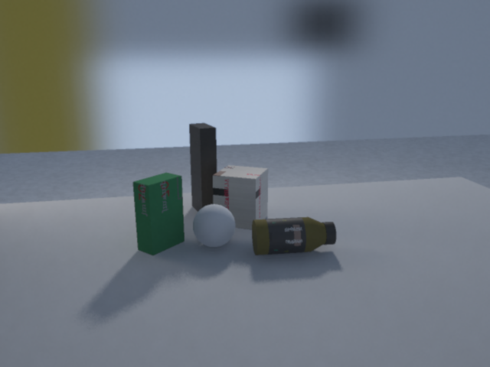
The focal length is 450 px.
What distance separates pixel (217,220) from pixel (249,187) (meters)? about 0.090 m
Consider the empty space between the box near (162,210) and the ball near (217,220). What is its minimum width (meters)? about 0.015 m
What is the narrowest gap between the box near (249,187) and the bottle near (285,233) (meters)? about 0.055 m
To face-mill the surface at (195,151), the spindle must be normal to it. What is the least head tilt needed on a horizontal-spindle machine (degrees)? about 0 degrees
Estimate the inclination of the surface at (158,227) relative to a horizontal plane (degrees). about 90 degrees
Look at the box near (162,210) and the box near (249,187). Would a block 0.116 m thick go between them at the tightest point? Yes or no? no
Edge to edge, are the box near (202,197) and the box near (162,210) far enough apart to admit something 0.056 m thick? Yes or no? yes
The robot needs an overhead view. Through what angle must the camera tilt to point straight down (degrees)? about 74 degrees
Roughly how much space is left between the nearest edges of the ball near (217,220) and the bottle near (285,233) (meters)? about 0.022 m
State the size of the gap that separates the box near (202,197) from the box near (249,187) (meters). about 0.012 m
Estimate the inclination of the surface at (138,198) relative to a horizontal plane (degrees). about 90 degrees
